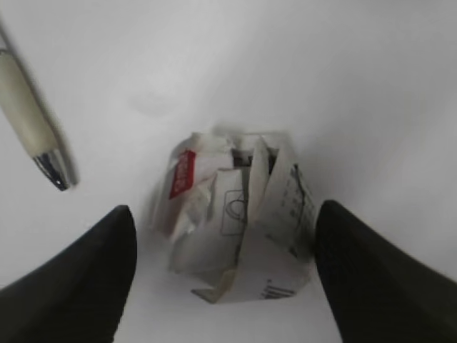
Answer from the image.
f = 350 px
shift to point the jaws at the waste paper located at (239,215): 0.4 centimeters right and 1.2 centimeters up
